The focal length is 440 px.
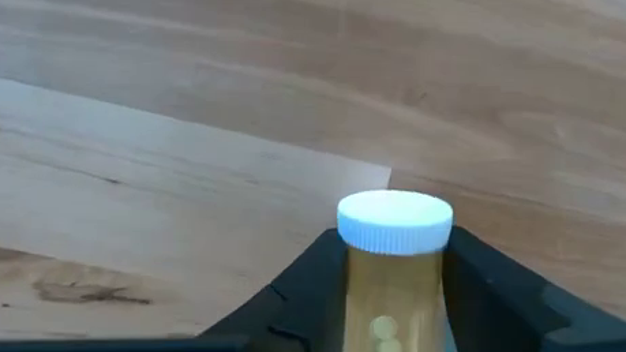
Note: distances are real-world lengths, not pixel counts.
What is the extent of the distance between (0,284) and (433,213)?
117mm

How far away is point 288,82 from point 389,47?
27 mm

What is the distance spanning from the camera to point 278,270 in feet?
0.40

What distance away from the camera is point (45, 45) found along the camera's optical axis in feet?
0.37

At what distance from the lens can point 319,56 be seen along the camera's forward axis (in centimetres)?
10.9

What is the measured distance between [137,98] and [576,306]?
0.347 ft

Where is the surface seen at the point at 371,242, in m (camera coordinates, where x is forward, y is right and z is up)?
(0.093, 0.013, -0.014)

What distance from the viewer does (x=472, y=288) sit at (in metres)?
0.08

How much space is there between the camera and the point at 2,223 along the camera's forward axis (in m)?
0.12

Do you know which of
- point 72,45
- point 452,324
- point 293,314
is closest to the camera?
point 293,314

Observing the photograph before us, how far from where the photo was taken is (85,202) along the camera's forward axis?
12.1cm

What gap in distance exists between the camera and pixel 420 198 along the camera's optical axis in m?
0.11

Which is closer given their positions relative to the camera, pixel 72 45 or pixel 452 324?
pixel 452 324

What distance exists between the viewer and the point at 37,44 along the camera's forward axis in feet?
0.37

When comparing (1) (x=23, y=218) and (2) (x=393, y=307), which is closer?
(2) (x=393, y=307)

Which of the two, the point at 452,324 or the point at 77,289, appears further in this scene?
the point at 77,289

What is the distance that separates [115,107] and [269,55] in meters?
0.04

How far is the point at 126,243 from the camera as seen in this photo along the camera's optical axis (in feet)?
0.40

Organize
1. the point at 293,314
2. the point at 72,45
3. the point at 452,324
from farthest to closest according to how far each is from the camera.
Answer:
the point at 72,45, the point at 452,324, the point at 293,314

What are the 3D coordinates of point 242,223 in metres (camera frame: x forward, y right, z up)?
(0.120, -0.018, -0.012)

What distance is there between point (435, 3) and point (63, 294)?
125 millimetres

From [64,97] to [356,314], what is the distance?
0.294 ft

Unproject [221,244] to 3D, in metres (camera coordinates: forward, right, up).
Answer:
(0.121, -0.024, -0.018)
